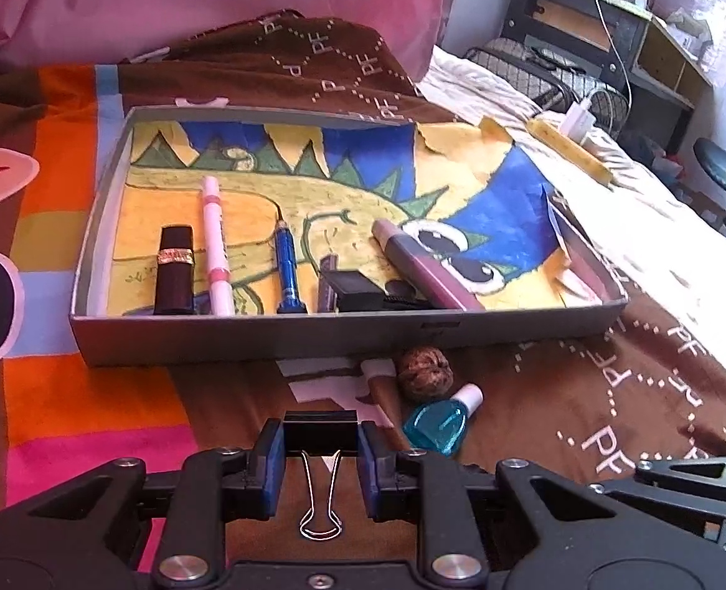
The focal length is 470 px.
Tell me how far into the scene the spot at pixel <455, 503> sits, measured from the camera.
7.8cm.
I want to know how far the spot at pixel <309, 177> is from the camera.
38.9cm.
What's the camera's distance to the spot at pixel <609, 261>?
41.0cm.
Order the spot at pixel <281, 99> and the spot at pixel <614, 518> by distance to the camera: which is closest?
The spot at pixel <614, 518>.
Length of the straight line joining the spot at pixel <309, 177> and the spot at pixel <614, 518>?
36.2cm.
